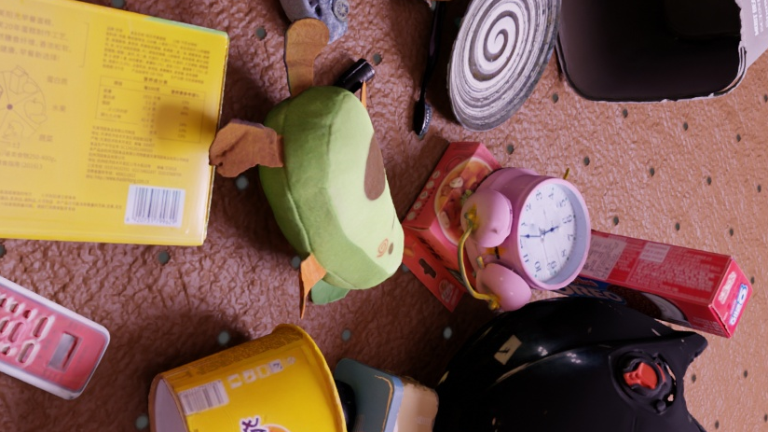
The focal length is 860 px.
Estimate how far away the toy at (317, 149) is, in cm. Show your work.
Edge pixels: (285, 56), (402, 255)
Actual size ≈ 18.2 cm
Size in the image = √((402 - 285)² + (255 - 56)²) = 231 px
Depth = focal length × actual size / size in the image = 860 × 18.2 / 231 = 67.8 cm
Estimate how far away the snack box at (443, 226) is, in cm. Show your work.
Edge pixels: (481, 143), (436, 297)
Actual size ≈ 15.3 cm
Size in the image = √((481 - 436)² + (297 - 143)²) = 160 px
Depth = focal length × actual size / size in the image = 860 × 15.3 / 160 = 82.2 cm
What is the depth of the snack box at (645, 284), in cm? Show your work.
Edge pixels: (586, 257), (748, 301)
Actual size ≈ 16.3 cm
Size in the image = √((748 - 586)² + (301 - 257)²) = 168 px
Depth = focal length × actual size / size in the image = 860 × 16.3 / 168 = 83.4 cm
